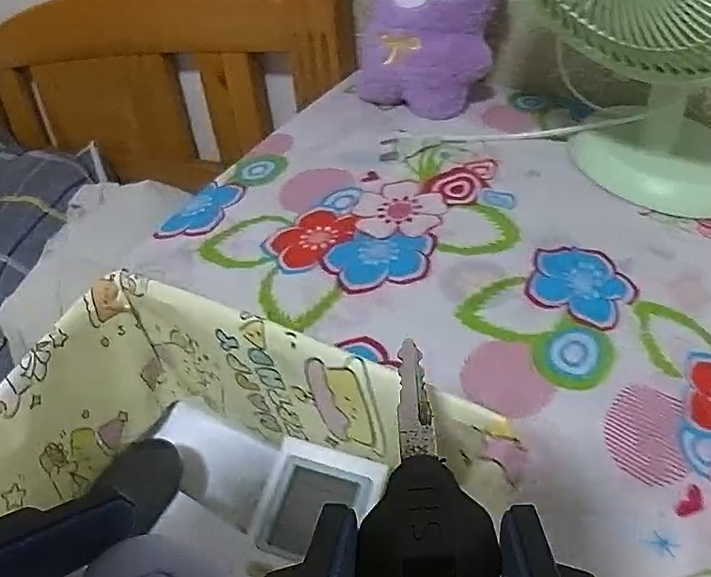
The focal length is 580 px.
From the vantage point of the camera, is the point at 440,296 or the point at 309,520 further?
the point at 440,296

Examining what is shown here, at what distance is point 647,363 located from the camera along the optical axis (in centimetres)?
30.5

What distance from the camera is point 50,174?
88.7 cm

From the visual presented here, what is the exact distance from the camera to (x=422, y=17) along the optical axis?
0.492m

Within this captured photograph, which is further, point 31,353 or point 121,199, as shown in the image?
point 121,199

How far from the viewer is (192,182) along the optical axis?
88.1 cm

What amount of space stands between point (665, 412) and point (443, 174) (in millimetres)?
267

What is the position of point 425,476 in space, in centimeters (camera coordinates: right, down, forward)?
(1.5, 4.2, 12.4)

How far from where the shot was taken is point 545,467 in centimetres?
26.5

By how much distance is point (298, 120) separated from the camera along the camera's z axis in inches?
22.20

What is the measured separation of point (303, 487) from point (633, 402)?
0.189 m

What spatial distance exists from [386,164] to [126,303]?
285 mm

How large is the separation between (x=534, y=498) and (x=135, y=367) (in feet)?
0.674

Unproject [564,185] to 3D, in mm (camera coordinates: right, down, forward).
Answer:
(166, -88, 446)

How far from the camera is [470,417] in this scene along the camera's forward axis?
18.3cm

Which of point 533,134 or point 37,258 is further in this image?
point 37,258

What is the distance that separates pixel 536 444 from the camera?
0.276 metres

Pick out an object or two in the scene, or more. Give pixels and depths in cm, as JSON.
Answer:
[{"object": "black-headed key", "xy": [426, 540], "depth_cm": 10.8}]
